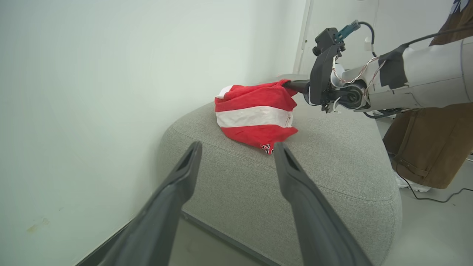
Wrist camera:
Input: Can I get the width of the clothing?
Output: 16 cm.
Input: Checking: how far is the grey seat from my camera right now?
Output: 33 cm.
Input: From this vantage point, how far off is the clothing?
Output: 35 cm.
